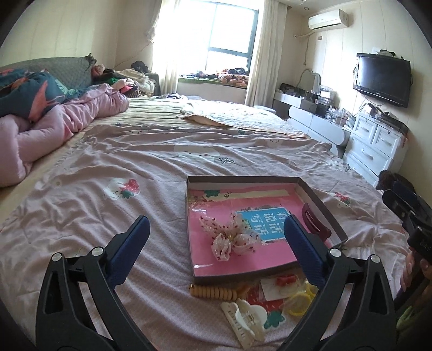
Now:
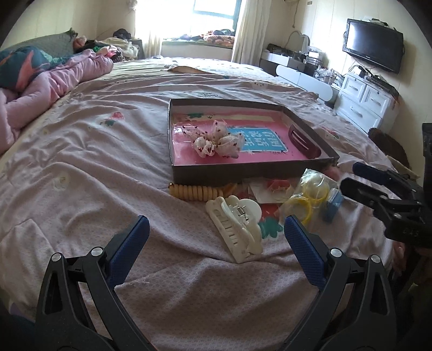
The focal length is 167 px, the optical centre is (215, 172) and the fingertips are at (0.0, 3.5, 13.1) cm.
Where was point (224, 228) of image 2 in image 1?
[236, 326]
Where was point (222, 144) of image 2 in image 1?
[239, 245]
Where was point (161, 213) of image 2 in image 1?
[183, 310]
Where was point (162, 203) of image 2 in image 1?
[183, 301]
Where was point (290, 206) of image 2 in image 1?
[293, 302]
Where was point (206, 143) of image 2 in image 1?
[223, 245]
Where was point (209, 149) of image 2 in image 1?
[226, 252]
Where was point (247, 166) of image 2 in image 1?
[260, 271]
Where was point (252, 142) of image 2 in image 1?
[266, 229]
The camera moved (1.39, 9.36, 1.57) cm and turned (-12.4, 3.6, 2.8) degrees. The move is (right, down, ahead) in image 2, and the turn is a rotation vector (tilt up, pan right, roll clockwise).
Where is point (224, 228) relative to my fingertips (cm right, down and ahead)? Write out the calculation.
Same point in image 1: (236, 326)
Lens distortion: too large to triangulate
Depth ≈ 15.3 cm
Right of the camera ≈ 0.9 cm
Down from the camera ≈ 5.4 cm
From the fingertips = (right, down, depth) − fingertips = (0.9, 5.4, 15.3) − (0.0, 3.5, 13.1) = (0.9, 1.9, 2.2) cm
Between the fingers? no
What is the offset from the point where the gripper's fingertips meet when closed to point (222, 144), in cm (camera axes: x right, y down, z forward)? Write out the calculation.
Same point in image 1: (239, 245)
Lens distortion: too large to triangulate
Depth ≈ 24.2 cm
Right of the camera = (x − centre x) × depth ÷ focal length = (222 − 215) × 24.2 ÷ 167 = 1.0 cm
Down from the camera = (y − centre y) × depth ÷ focal length = (144 − 172) × 24.2 ÷ 167 = -4.1 cm
From the fingertips = (right, down, depth) − fingertips = (1.0, -4.1, 24.2) − (0.0, 3.5, 13.1) = (1.0, -7.6, 11.1) cm
Between the fingers? no
